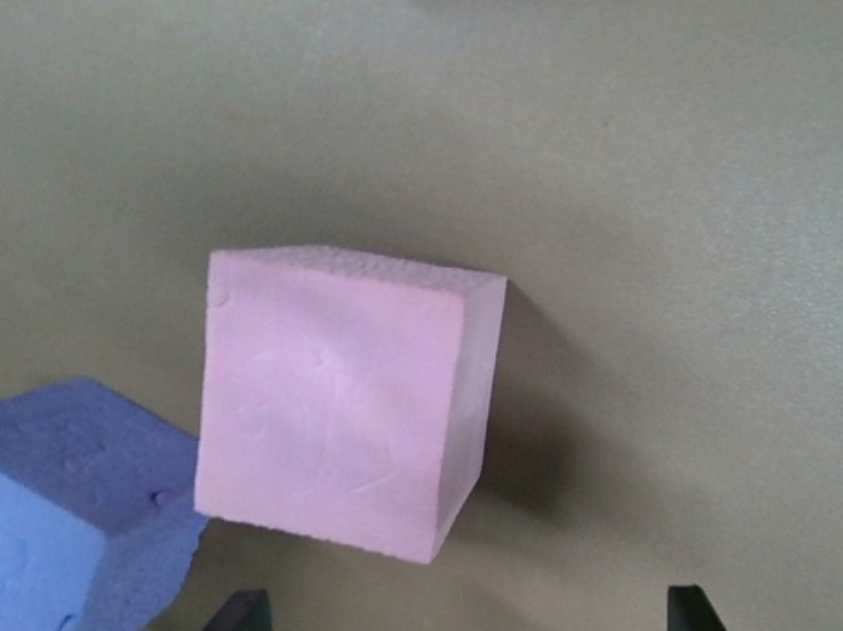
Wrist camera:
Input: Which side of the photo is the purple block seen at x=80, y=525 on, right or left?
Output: Left.
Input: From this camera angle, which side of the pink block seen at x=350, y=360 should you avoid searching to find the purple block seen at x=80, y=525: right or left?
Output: Right.
